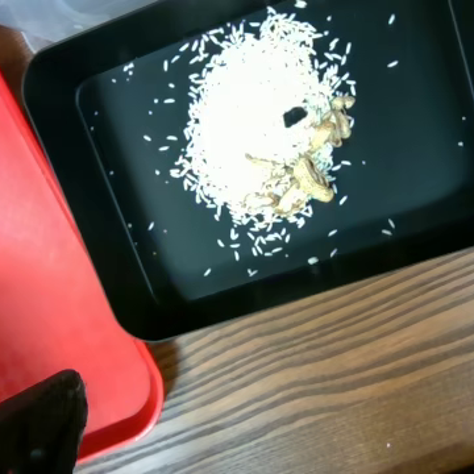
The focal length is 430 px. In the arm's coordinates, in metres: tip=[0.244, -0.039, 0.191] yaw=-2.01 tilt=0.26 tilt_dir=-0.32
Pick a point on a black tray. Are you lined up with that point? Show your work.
Black tray: pixel (458, 192)
Spot straight below the gripper: (300, 239)
Error right in the picture ≈ 0.103 m
Error up in the picture ≈ 0.032 m
Picture right, in the arm's axes = (cos(yaw), sin(yaw)) = (cos(-2.01), sin(-2.01)) = (-0.425, -0.905)
Picture up, in the arm's axes = (-sin(yaw), cos(yaw)) = (0.905, -0.425)
Move = error right · picture right + error up · picture up = 0.103 · (-0.425, -0.905) + 0.032 · (0.905, -0.425) = (-0.015, -0.107) m
Target = tip + move = (0.244, -0.039) + (-0.015, -0.107) = (0.229, -0.146) m
Distance to move = √((-0.015)² + (-0.107)²) = 0.108 m
Lined up (within 0.02 m)? 0.108 ≥ 0.02, so no
